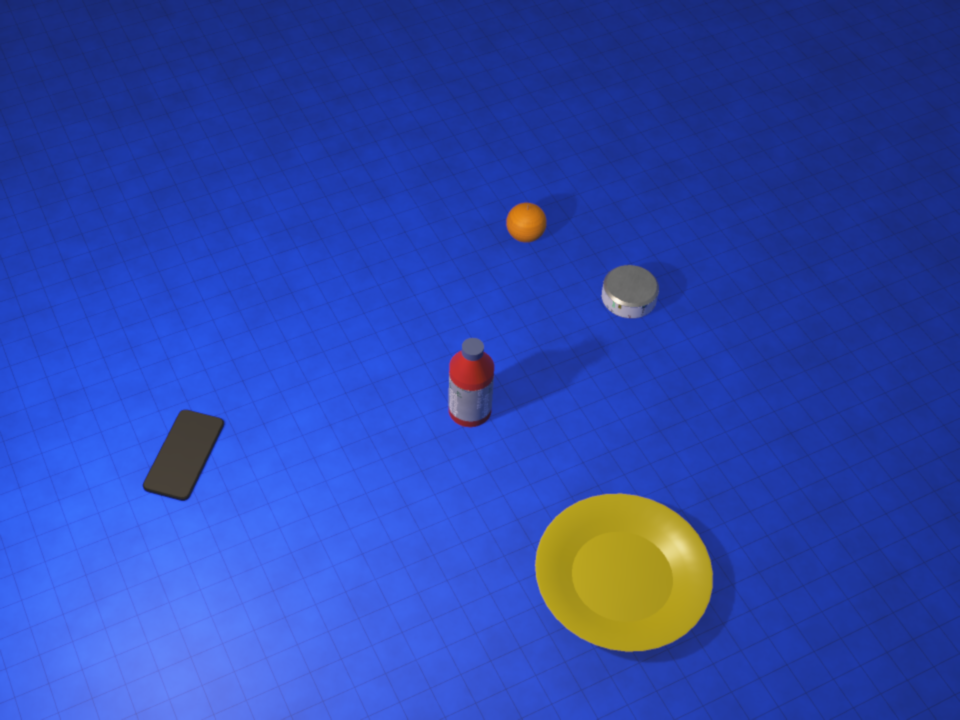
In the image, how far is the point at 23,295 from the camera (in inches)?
80.17

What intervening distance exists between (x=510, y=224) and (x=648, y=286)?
0.789 feet

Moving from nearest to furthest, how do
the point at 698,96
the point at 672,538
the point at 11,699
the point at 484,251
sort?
the point at 11,699
the point at 672,538
the point at 484,251
the point at 698,96

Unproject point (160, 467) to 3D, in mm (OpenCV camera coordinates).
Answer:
(-440, 148, 1847)

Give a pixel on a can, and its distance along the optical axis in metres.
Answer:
[630, 291], 2.036 metres

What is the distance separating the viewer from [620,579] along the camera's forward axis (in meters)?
1.769

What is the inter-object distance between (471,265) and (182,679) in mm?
784

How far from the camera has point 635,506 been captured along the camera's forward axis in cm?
182.4

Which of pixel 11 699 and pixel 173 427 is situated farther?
pixel 173 427

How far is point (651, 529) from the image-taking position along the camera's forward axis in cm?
181.2

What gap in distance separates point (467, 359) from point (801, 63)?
1.010 m

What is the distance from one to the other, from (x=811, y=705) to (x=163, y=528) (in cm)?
87.2

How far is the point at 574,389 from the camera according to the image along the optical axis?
77.26 inches

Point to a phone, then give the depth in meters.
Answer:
(183,455), 1.860 meters

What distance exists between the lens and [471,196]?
2.196 meters

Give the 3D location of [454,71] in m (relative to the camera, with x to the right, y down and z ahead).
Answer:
(-0.045, -0.513, 2.384)

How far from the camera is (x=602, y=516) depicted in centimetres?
181.8

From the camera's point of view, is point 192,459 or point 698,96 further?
point 698,96

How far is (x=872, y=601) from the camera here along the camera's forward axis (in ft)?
5.794
